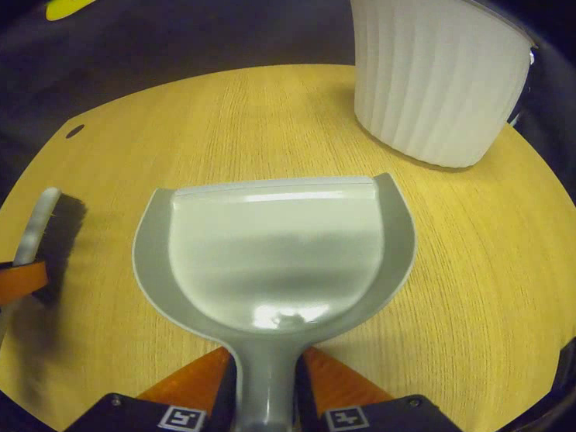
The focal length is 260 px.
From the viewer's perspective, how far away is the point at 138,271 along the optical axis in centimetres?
13.4

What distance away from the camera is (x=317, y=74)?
0.361 m

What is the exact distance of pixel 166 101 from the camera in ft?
1.116

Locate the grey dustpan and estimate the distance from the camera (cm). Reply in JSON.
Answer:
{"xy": [276, 251], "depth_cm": 17.0}

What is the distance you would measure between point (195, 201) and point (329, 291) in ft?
0.424

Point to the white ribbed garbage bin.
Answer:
[430, 74]

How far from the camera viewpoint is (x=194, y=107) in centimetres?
31.0

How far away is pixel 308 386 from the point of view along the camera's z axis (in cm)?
8.1

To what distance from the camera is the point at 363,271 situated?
0.523 ft

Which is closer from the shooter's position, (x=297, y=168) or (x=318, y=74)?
(x=297, y=168)

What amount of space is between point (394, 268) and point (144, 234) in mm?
176

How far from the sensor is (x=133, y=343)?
5.08 inches

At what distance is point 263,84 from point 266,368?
1.313ft

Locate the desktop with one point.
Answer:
(507, 267)

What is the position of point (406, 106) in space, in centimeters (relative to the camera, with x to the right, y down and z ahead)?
(10.4, -11.1, 18.0)

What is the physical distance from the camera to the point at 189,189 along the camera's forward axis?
196mm

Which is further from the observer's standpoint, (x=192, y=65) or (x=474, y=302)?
(x=192, y=65)

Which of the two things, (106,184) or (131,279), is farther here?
(106,184)

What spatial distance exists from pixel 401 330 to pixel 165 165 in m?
0.270

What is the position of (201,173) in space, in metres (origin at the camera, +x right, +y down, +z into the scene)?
(-0.080, -0.047, 0.222)
